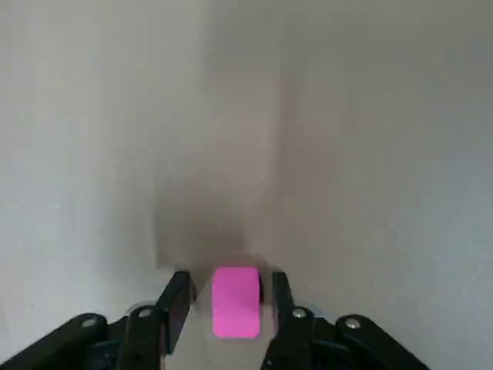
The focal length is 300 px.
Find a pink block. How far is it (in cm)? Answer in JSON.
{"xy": [235, 284], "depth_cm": 14.5}
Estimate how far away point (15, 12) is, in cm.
13.5
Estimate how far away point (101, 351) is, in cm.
9.7
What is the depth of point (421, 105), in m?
0.138
